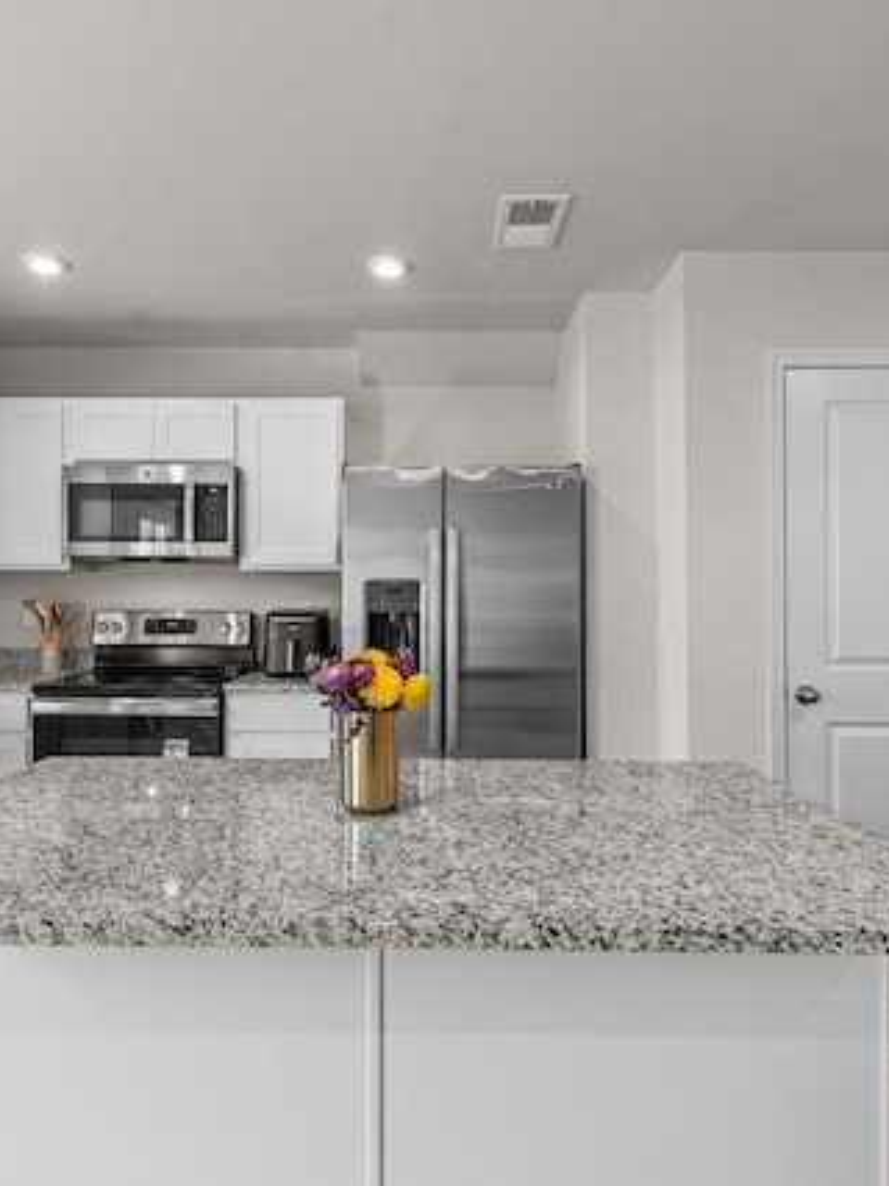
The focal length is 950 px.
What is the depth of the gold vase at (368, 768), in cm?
158.8
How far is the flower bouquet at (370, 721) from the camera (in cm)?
157.1
